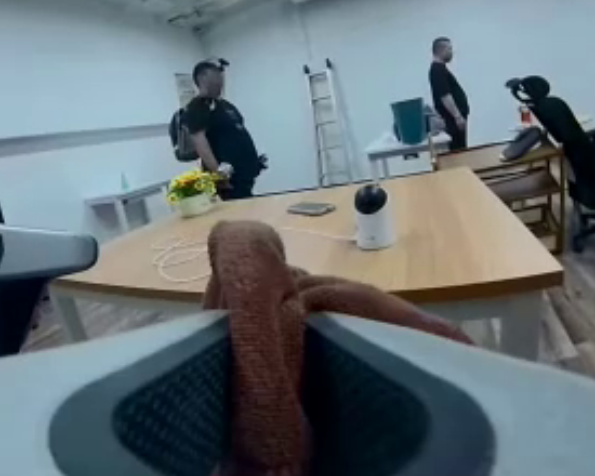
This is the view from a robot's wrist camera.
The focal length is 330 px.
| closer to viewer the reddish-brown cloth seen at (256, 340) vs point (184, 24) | the reddish-brown cloth seen at (256, 340) |
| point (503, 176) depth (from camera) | 1846 millimeters |
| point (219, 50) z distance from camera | 4538 millimeters |
